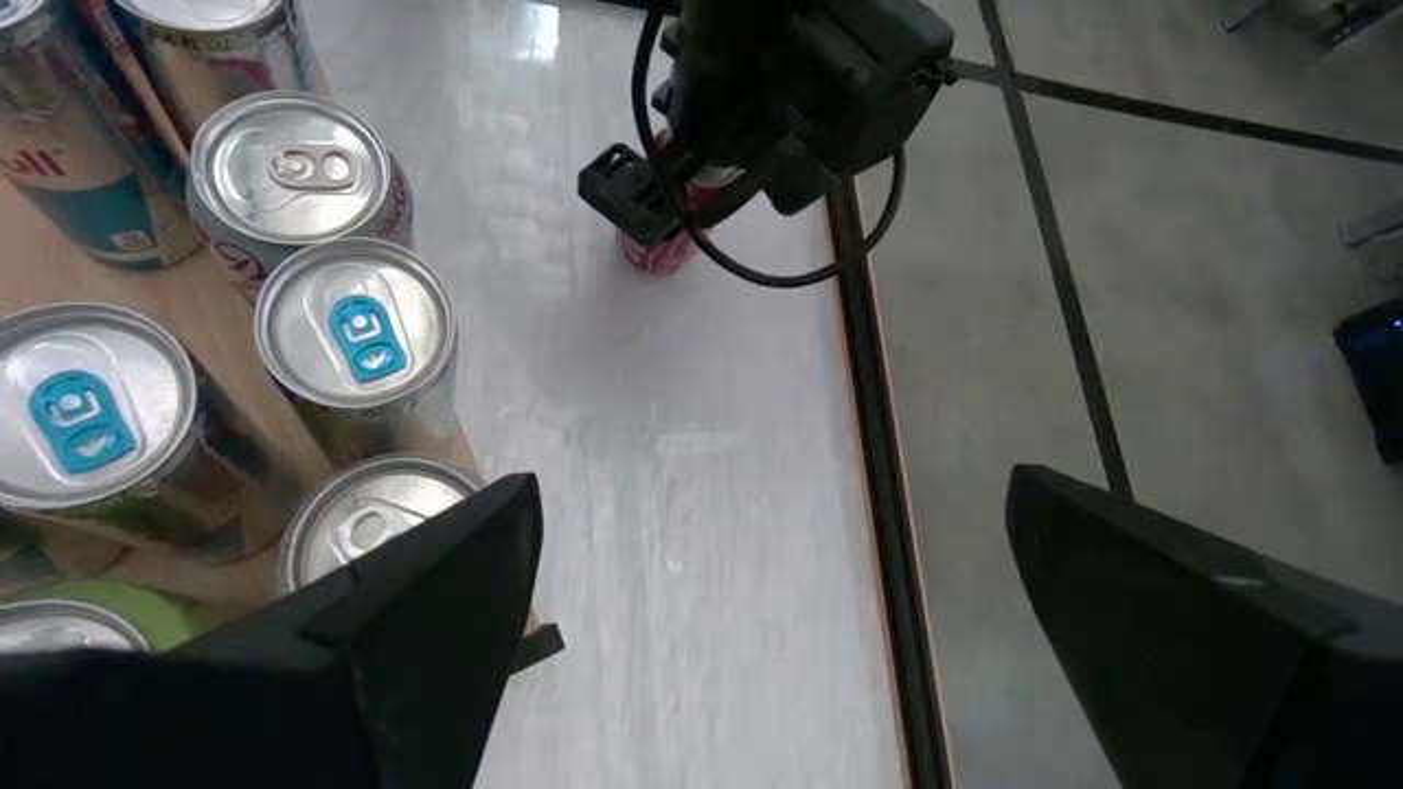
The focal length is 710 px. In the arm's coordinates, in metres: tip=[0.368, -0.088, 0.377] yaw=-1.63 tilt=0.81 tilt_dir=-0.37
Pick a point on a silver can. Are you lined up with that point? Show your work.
Silver can: pixel (354, 316)
Where the gripper would land, going straight down: (526, 647)
Offset right in the image ≈ -0.081 m
Offset up in the image ≈ 0.070 m
Image right, in the arm's axes = (cos(yaw), sin(yaw)) = (cos(-1.63), sin(-1.63)) = (-0.059, -0.998)
Image up, in the arm's axes = (-sin(yaw), cos(yaw)) = (0.998, -0.059)
Move = offset right · image right + offset up · image up = -0.081 · (-0.059, -0.998) + 0.070 · (0.998, -0.059) = (0.075, 0.077) m
Goal = tip + move = (0.368, -0.088) + (0.075, 0.077) = (0.443, -0.011) m
Length of the move = √(0.075² + 0.077²) = 0.107 m
Lined up (within 0.02 m)? 0.107 ≥ 0.02, so no
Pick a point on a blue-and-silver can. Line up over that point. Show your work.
Blue-and-silver can: pixel (90, 165)
Where the gripper would land, going straight down: (526, 647)
Offset right in the image ≈ -0.181 m
Offset up in the image ≈ 0.137 m
Image right, in the arm's axes = (cos(yaw), sin(yaw)) = (cos(-1.63), sin(-1.63)) = (-0.059, -0.998)
Image up, in the arm's axes = (-sin(yaw), cos(yaw)) = (0.998, -0.059)
Move = offset right · image right + offset up · image up = -0.181 · (-0.059, -0.998) + 0.137 · (0.998, -0.059) = (0.147, 0.173) m
Goal = tip + move = (0.368, -0.088) + (0.147, 0.173) = (0.515, 0.085) m
Length of the move = √(0.147² + 0.173²) = 0.227 m
Lined up before moving (within 0.02 m)? 0.227 ≥ 0.02, so no
